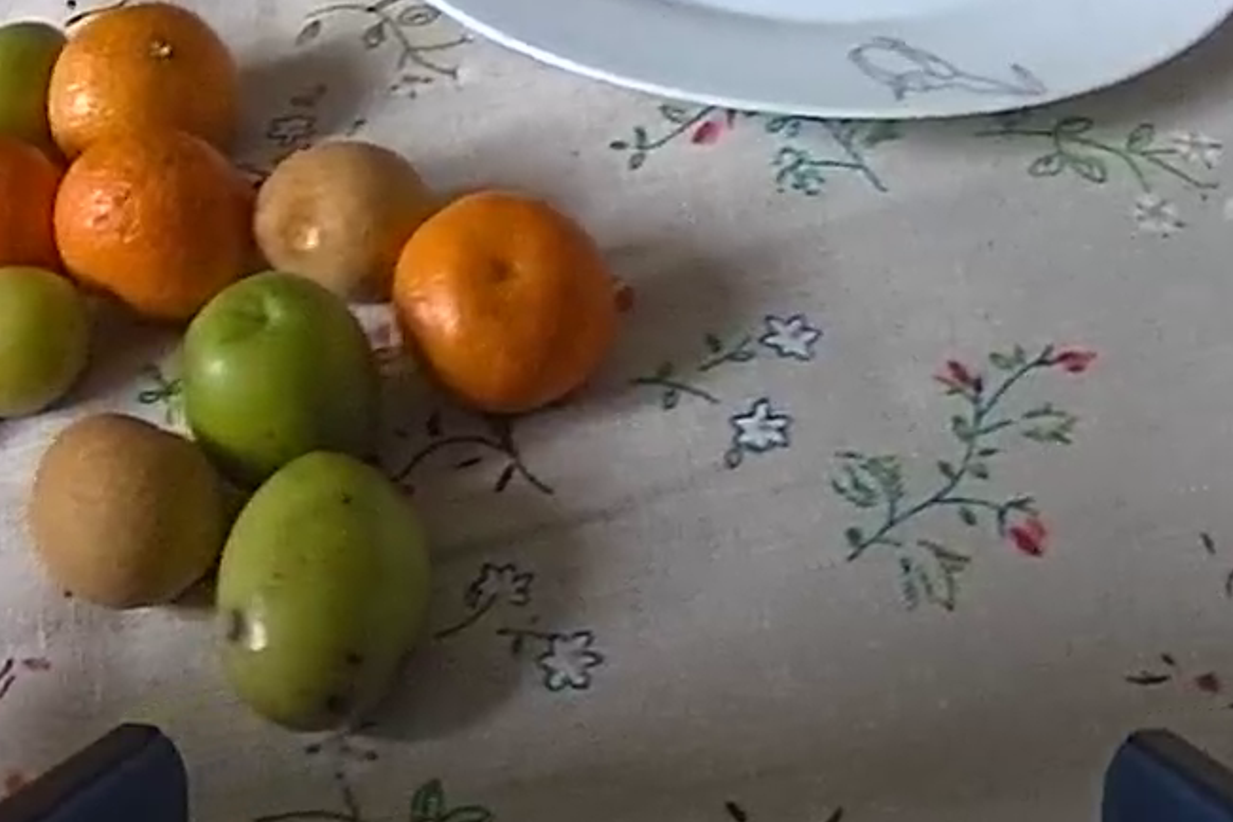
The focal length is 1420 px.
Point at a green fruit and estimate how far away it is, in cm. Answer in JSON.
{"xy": [321, 559], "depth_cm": 17.3}
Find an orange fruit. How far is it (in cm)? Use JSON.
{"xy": [499, 286], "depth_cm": 19.9}
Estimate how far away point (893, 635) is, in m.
0.191
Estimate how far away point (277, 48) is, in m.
0.268
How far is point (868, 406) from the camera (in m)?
0.214
